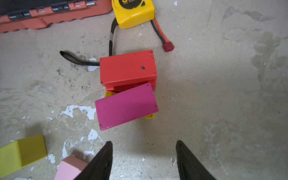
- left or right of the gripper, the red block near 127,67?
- Going by the photo, left.
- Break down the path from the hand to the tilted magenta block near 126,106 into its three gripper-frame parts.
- 0.016 metres left, 0.029 metres up and 0.021 metres forward in the gripper frame.
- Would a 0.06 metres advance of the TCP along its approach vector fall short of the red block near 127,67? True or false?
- False
